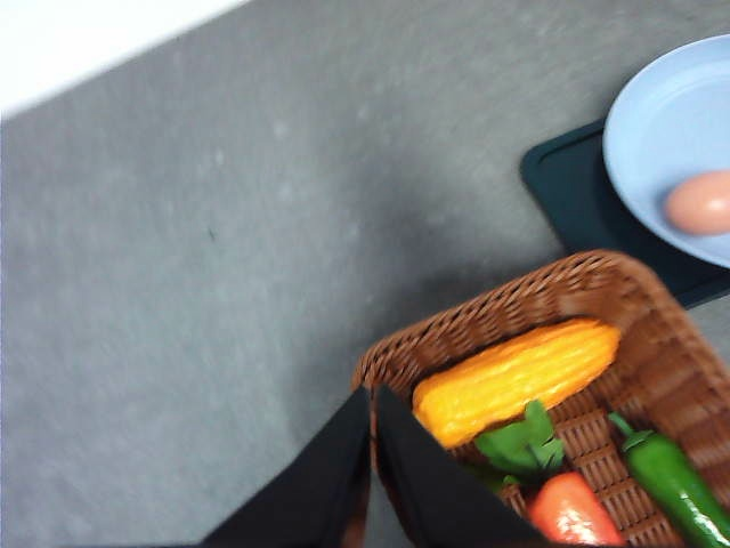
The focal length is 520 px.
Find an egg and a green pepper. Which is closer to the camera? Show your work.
Egg: pixel (698, 206), depth ≈ 36.1 cm
Green pepper: pixel (659, 467), depth ≈ 28.8 cm
Depths: 28.8 < 36.1
Closer: green pepper
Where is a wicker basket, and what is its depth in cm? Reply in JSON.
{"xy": [667, 381], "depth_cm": 31.1}
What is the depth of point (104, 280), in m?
0.479
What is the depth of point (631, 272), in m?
0.316
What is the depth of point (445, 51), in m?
0.506
